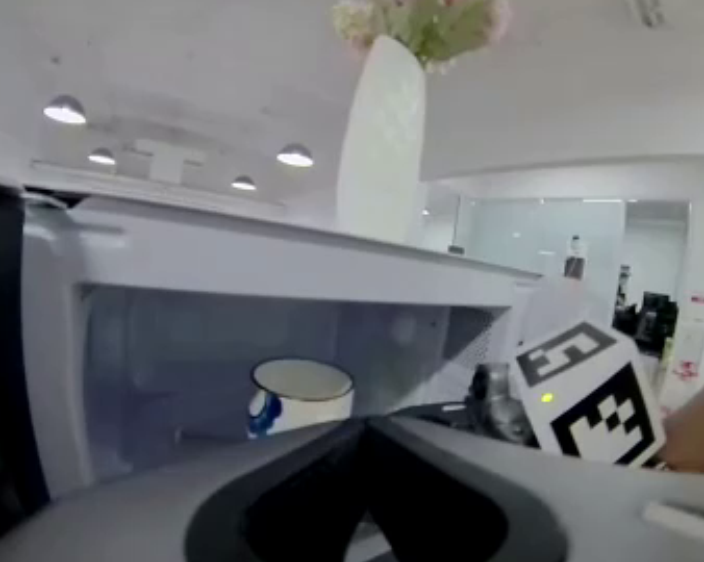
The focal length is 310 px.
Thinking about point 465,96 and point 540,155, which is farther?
point 465,96

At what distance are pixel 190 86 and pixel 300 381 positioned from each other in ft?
19.619

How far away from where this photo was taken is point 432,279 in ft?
0.606

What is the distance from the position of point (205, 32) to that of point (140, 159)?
361.8 centimetres

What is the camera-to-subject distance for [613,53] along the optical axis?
192.8 centimetres

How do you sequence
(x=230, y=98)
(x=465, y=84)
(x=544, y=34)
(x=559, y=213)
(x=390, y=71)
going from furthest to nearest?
(x=230, y=98) → (x=559, y=213) → (x=465, y=84) → (x=544, y=34) → (x=390, y=71)

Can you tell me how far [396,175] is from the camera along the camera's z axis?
0.253m

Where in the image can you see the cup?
(303, 392)

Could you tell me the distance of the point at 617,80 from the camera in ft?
6.402

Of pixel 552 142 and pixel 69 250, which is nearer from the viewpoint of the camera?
pixel 69 250

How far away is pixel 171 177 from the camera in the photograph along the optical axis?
5826 millimetres

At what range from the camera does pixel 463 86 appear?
3297 mm

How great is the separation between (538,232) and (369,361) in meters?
4.867

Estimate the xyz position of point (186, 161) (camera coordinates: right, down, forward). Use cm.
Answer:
(-352.9, -252.4, 593.8)

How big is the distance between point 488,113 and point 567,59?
3.361 feet

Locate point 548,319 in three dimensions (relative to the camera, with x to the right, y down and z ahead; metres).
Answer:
(0.181, 0.037, 0.260)

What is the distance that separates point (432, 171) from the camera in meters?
3.796

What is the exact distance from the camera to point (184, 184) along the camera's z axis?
240.78 inches
